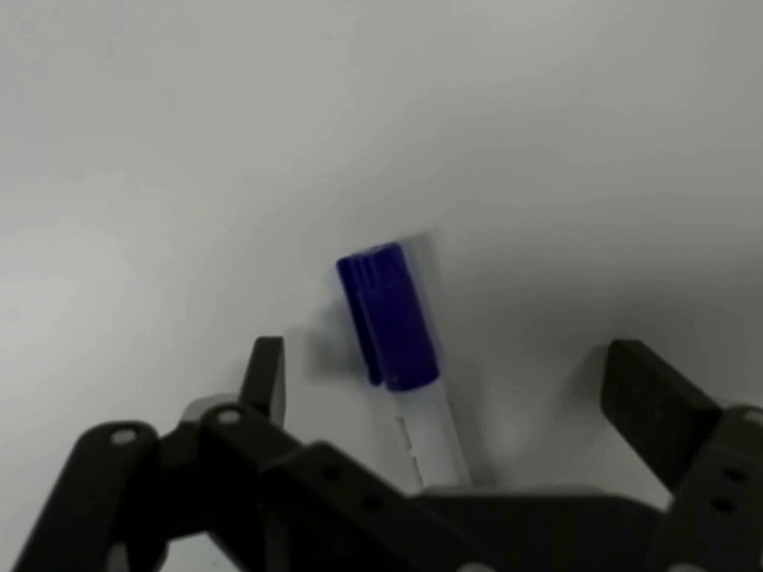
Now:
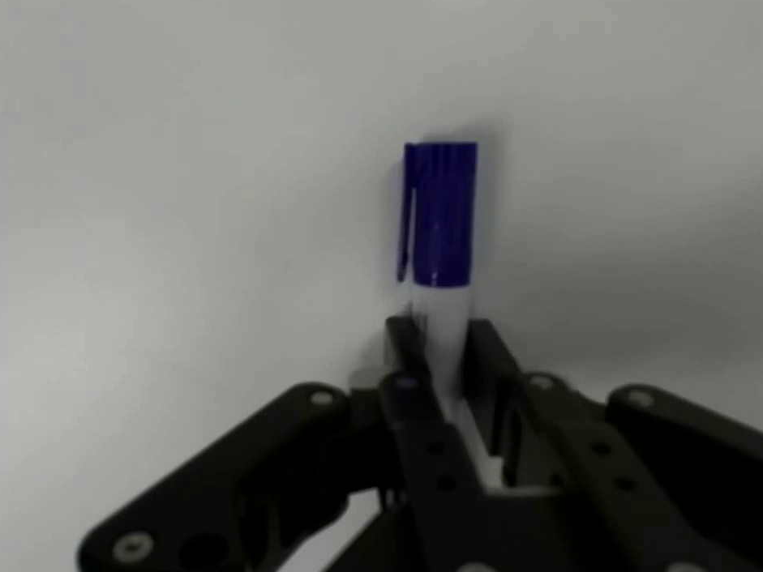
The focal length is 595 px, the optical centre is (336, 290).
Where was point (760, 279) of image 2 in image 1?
hidden
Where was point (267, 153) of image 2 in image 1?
[257, 226]
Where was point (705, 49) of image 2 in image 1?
[709, 201]
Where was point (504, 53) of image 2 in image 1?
[509, 170]
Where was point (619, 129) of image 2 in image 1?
[611, 264]
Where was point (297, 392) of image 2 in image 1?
on the gripper
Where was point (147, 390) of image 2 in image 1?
hidden
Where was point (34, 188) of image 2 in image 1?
[18, 219]
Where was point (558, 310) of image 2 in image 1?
[524, 428]
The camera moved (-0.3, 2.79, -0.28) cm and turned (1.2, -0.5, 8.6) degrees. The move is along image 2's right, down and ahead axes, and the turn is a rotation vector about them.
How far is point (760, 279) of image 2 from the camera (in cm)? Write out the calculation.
In image 1: hidden, so can't triangulate
Estimated depth ~ 15.8 cm
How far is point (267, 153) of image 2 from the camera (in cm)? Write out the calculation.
In image 1: (257, 226)
Lens distortion: small
Without the rotation = (257, 226) rotated by (-1.2, 0.5, -8.6) degrees = (255, 251)
Disparity in y = 251 - 153 = 98 px
Pixels from centre = 251 - 290 = -39 px
Depth = (focal length * move down - pixels from centre * move ahead) / disparity = (595 * 2.79 - (-39) * (-0.28)) / 98 = (1660.05 - 10.92) / 98 = 1649.13 / 98 = 16.8 cm
